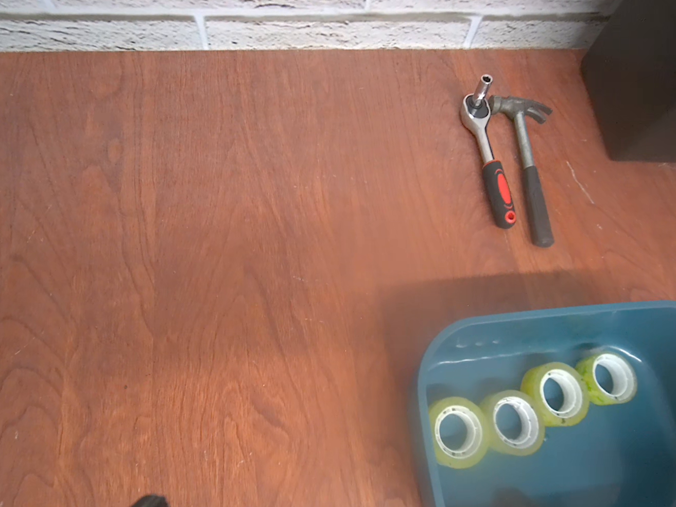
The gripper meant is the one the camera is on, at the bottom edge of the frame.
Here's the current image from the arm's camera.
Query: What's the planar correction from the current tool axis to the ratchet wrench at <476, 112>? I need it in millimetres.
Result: It's 152 mm to the right and 93 mm up in the gripper's frame.
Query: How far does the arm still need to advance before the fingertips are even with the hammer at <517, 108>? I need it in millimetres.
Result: Close to 363 mm.
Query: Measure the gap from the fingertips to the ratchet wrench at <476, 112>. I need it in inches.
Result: I estimate 15.6 in.
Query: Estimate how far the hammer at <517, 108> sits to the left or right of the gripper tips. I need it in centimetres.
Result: Close to 19.9 cm to the right.
